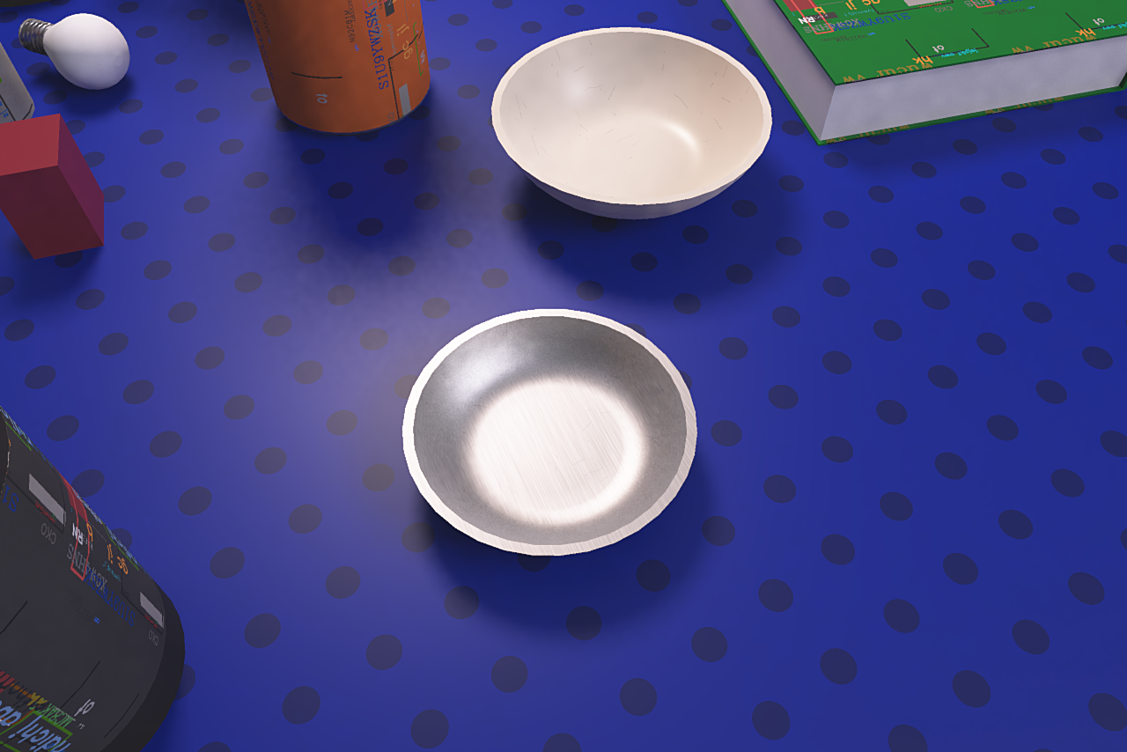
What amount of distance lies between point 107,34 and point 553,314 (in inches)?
9.22

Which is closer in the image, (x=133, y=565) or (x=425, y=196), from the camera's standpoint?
(x=133, y=565)

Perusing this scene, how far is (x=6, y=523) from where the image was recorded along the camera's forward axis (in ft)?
0.540

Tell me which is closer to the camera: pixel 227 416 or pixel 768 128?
pixel 227 416

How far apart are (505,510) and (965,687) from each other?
13.3cm

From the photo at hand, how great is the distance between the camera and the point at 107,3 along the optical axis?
1.407ft

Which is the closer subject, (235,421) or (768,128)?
(235,421)

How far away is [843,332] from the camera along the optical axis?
311mm

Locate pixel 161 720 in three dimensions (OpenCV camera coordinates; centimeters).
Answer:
(-10.3, 8.9, 23.3)

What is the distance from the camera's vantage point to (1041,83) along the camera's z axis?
1.237 ft

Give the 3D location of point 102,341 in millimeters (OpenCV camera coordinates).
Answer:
(-157, -12, 308)

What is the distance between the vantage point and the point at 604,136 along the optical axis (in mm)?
366

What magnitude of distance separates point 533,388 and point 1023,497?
15.3 centimetres

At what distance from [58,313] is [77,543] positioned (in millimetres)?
156

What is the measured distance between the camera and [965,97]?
372mm

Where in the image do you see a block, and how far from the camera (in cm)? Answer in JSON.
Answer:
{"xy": [48, 188], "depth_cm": 31.0}

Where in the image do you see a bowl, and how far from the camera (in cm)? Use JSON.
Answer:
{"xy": [549, 431], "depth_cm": 28.2}

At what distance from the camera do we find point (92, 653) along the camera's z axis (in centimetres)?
19.7

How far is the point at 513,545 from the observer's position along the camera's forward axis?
0.244 metres
